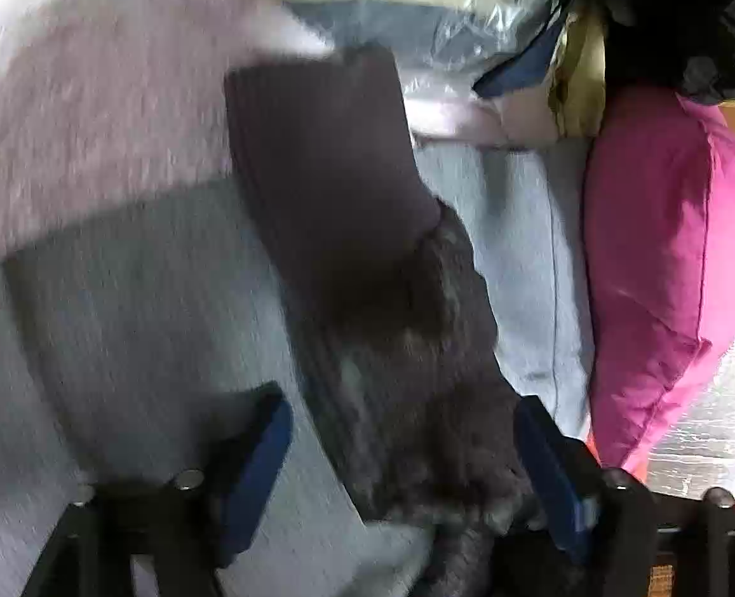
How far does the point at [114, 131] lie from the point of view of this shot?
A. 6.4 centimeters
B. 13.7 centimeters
A
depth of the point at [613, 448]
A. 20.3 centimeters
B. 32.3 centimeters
B
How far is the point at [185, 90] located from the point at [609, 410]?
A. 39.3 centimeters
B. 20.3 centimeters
A
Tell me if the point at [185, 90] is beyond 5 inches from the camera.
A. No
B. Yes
A
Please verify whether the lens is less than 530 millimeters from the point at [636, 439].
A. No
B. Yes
B
